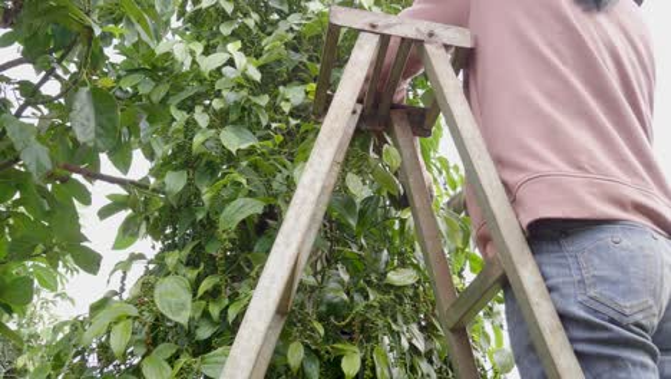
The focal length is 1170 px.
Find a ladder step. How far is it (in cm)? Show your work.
Pixel: (475, 296)
Edge pixels: (449, 328), (501, 267)
Apparent size = sqrt((501 - 449)^2 + (328 - 267)^2) = 80 px
Physical size ≈ 16.0 cm
Depth = focal length * physical size / apparent size = 1170 * 16.0 / 80 = 234.0 cm
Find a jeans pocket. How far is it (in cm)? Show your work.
Pixel: (617, 273)
Edge pixels: (591, 230), (647, 328)
Apparent size = sqrt((647 - 591)^2 + (328 - 230)^2) = 113 px
Physical size ≈ 19.5 cm
Depth = focal length * physical size / apparent size = 1170 * 19.5 / 113 = 201.9 cm
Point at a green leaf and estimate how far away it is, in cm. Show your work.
Pixel: (95, 118)
Edge pixels: (86, 88), (105, 150)
Apparent size = sqrt((105 - 86)^2 + (150 - 88)^2) = 65 px
Physical size ≈ 15.0 cm
Depth = focal length * physical size / apparent size = 1170 * 15.0 / 65 = 270.0 cm
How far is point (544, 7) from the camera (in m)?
2.27
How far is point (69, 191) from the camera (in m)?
3.06
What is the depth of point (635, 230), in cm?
207.2
